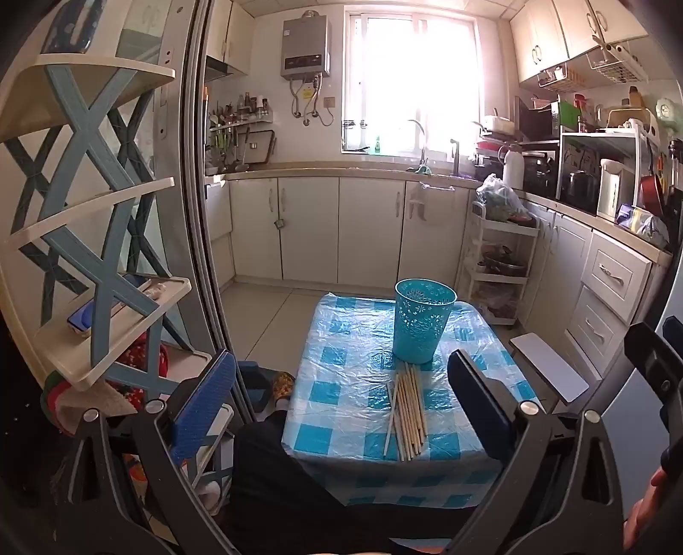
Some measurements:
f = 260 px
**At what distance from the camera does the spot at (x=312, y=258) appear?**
163 cm.

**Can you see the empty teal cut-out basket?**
Yep.

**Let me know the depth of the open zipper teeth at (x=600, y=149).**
Not in the image.

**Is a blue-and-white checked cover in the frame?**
Yep.

